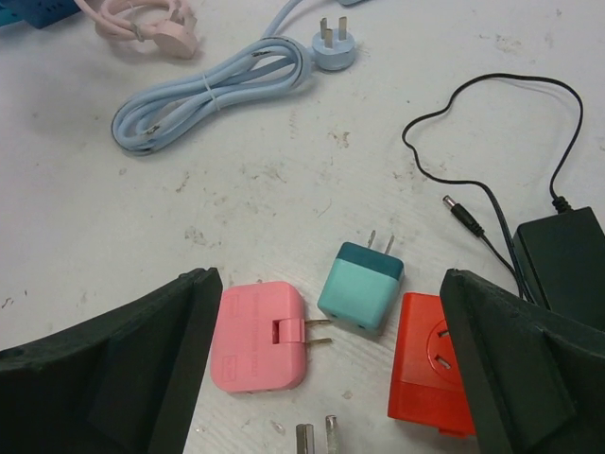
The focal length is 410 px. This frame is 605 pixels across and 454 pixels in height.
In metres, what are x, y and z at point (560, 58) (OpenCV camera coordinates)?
(0.204, -0.134, 0.306)

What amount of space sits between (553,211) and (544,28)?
0.563 feet

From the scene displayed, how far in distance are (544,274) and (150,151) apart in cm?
31.4

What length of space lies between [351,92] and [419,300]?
0.681 ft

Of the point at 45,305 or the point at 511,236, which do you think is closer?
the point at 511,236

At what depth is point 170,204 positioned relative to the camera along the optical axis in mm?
333

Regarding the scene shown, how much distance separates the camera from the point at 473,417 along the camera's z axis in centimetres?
11.6

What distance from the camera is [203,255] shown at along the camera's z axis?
306mm

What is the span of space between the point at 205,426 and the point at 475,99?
0.979 ft

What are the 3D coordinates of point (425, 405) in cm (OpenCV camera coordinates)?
(5.4, 7.8, 17.5)

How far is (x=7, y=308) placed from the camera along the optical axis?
0.327 metres

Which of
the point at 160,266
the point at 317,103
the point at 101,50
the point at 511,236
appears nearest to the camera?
the point at 511,236

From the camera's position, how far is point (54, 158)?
1.272 feet

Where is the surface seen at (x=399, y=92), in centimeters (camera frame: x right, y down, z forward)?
(8.0, -11.0, 32.9)

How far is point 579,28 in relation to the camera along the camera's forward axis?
12.33 inches

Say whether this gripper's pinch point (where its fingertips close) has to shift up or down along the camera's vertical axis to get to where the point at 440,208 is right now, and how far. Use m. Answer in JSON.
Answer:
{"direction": "up", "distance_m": 0.031}

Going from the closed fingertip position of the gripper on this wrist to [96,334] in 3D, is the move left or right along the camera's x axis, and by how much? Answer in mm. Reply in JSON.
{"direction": "left", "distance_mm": 53}

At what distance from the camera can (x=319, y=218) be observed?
29.7 centimetres

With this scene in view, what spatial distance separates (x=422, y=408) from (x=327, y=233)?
141mm

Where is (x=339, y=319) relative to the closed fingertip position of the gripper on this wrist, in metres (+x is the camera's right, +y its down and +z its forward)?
(0.013, 0.037, 0.097)

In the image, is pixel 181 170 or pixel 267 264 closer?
pixel 267 264

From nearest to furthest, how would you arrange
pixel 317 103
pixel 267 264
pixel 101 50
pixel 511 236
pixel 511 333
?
pixel 511 333 → pixel 511 236 → pixel 267 264 → pixel 317 103 → pixel 101 50

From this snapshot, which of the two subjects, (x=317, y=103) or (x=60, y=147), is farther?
(x=60, y=147)

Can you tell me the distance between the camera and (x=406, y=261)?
0.267 m

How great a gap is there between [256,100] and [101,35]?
181 mm

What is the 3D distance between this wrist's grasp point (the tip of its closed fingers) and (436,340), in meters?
0.072

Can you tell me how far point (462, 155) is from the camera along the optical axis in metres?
0.290
